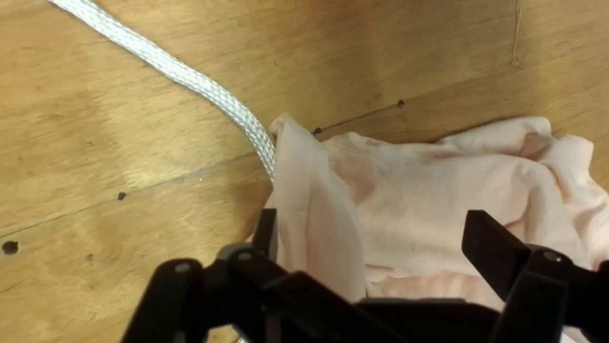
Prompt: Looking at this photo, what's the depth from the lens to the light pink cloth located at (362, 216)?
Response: about 10.0 inches

